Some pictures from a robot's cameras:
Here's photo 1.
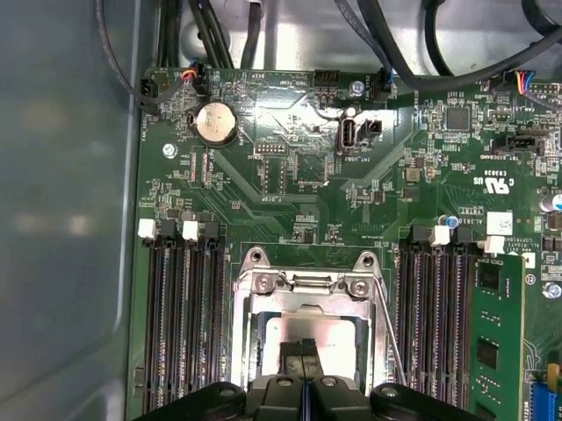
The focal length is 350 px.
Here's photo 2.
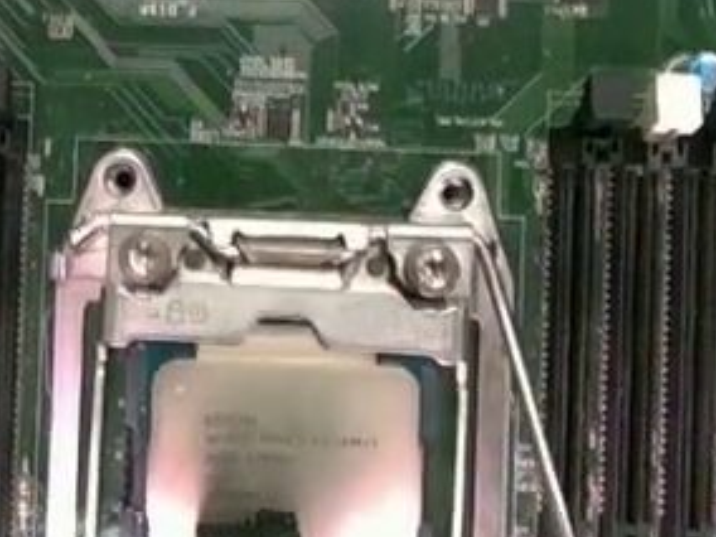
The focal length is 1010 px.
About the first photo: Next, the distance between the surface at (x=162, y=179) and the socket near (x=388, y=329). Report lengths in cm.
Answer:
13.6 centimetres
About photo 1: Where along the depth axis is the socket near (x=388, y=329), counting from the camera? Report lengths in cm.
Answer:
17.0 centimetres
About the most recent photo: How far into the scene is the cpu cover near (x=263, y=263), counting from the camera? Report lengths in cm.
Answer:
16.2 centimetres
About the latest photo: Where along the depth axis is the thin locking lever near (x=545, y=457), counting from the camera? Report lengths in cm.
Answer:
17.4 centimetres
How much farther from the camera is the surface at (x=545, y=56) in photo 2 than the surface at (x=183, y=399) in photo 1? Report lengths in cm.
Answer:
7.7 centimetres
